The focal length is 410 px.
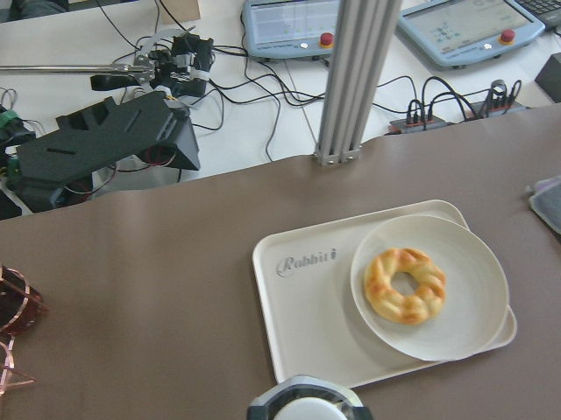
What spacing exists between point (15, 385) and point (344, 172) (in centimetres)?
51.8

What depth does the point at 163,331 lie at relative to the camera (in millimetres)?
514

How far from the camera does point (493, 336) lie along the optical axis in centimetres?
49.1

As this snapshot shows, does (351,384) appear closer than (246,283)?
Yes

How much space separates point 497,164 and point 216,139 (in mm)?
508

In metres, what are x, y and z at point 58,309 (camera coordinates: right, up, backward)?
(-0.289, -0.126, -0.529)

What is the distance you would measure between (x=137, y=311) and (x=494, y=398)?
445 mm

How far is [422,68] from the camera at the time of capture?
3.010 feet

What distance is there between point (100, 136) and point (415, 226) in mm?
501

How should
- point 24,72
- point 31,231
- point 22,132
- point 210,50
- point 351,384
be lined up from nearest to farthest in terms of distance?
point 351,384, point 31,231, point 22,132, point 210,50, point 24,72

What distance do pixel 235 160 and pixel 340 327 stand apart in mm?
403

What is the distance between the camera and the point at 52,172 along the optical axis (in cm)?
61.0

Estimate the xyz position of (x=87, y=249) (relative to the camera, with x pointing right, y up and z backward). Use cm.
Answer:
(-27.2, -5.3, -57.3)

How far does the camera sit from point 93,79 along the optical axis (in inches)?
31.37

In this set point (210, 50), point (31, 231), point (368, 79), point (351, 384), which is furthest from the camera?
point (210, 50)

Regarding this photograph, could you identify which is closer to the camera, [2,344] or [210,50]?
[2,344]

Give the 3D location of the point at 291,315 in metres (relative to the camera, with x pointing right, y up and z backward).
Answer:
(0.013, -0.132, -0.521)

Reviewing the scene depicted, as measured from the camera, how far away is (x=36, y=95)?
2.840 feet

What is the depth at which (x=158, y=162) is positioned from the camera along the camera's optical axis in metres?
0.717

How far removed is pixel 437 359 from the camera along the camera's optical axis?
18.98 inches

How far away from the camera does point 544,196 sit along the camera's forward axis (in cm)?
60.6

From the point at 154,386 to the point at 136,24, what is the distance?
0.867 m
